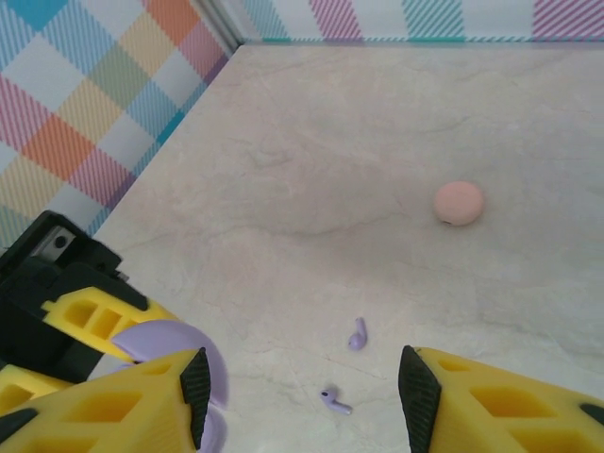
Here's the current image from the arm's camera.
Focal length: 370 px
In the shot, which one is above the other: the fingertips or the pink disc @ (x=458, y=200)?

In the shot, the pink disc @ (x=458, y=200) is above the fingertips.

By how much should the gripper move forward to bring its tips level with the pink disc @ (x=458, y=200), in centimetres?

That'd be 28.8 centimetres.

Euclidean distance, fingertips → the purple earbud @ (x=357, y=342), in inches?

11.4 inches in a straight line.

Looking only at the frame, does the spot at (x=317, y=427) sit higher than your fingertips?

No.

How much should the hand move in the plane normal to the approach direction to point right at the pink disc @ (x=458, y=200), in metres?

It's 0.163 metres to the right and 0.071 metres down.

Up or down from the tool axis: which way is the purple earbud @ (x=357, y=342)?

You'd move down.

